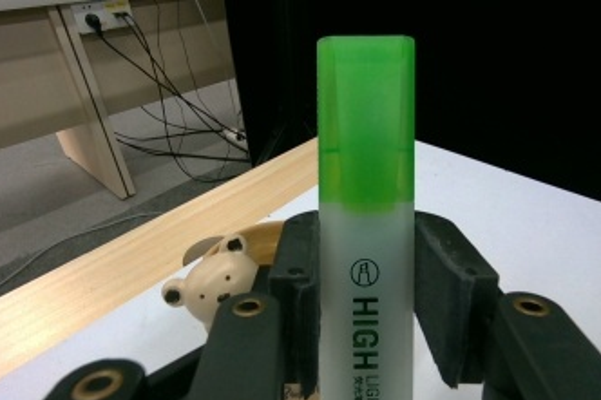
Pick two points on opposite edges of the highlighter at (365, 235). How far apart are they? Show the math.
Actual size ≈ 2.2 cm
Edge pixels: (321, 235), (413, 235)
Size in pixels = 413 - 321 = 92 px
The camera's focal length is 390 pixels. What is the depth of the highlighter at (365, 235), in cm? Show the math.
Depth = focal length * actual size / size in pixels = 390 * 2.2 / 92 = 9.3 cm
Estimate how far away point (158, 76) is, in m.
1.59
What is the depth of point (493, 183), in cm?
38.6
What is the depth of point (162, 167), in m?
1.92
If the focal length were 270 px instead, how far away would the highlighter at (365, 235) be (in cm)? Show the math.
Depth = focal length * actual size / size in pixels = 270 * 2.2 / 92 = 6.5 cm
